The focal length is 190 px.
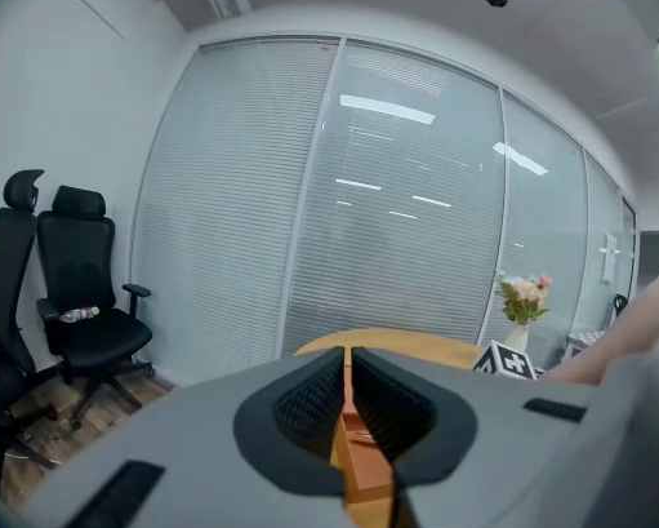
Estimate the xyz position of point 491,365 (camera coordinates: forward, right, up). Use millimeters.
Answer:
(189, 206, -135)

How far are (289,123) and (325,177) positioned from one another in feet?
1.20

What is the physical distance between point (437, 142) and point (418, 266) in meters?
0.67

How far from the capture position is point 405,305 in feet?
3.01

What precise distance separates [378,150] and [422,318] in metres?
0.88

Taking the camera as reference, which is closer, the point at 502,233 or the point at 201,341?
the point at 502,233

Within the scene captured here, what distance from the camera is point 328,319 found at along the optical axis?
3.094 ft

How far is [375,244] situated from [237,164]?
811mm

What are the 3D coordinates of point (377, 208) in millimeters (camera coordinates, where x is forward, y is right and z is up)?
(883, 226, 263)

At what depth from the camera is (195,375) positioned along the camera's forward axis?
100.7 centimetres

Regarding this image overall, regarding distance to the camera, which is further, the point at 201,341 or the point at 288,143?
the point at 201,341

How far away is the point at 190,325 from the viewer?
3.204 ft

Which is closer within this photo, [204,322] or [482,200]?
[482,200]

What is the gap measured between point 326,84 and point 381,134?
0.42 metres

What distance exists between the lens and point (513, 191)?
0.82 meters

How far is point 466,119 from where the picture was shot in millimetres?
804

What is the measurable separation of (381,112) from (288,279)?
980mm

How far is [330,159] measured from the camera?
2.857 ft

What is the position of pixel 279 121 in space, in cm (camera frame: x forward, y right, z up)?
(86.0, -27.0, 73.6)

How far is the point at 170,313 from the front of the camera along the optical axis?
3.203ft

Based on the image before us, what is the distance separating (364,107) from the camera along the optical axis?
835 millimetres
